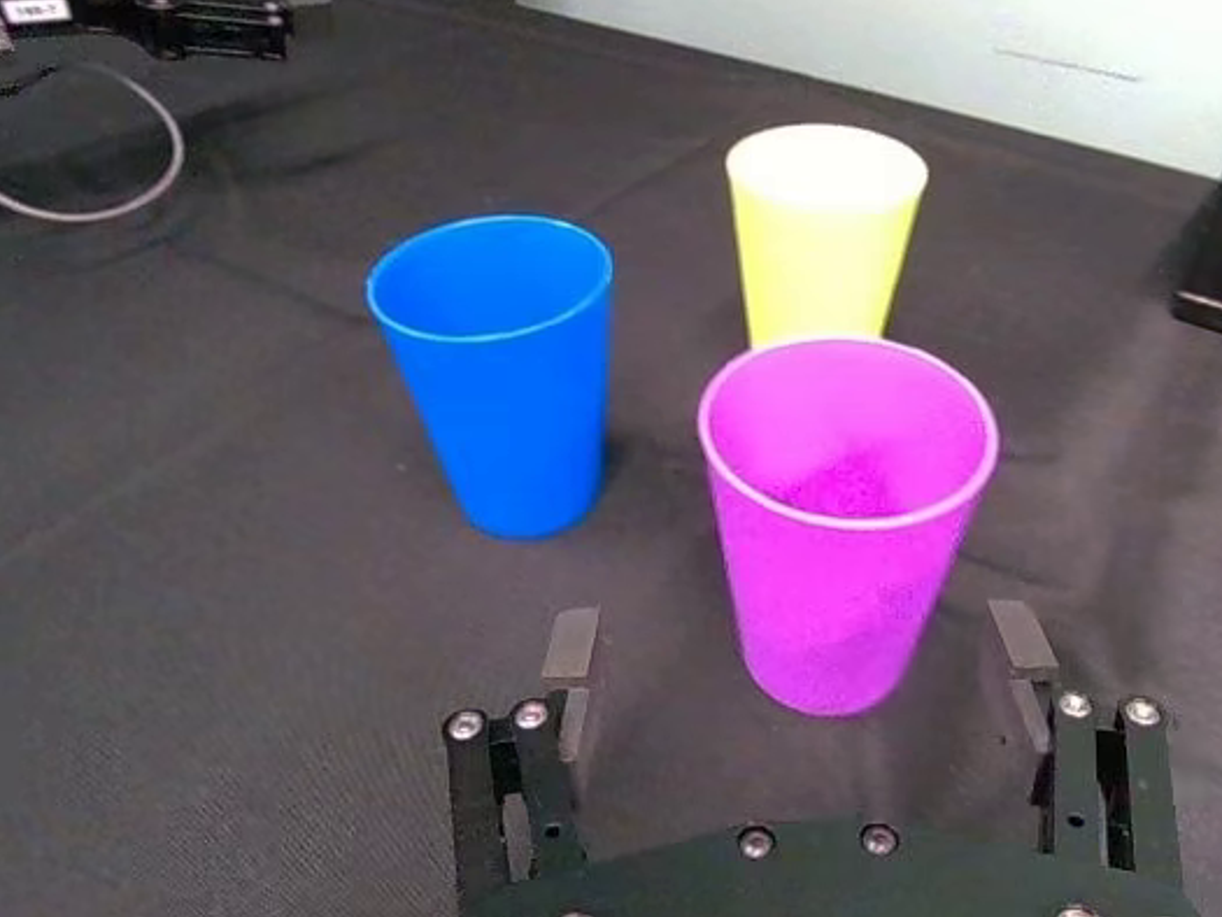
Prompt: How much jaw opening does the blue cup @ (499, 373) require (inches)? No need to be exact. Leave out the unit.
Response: 2

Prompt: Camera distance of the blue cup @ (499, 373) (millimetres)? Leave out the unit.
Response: 227

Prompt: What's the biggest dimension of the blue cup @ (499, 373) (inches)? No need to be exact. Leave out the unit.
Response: 4

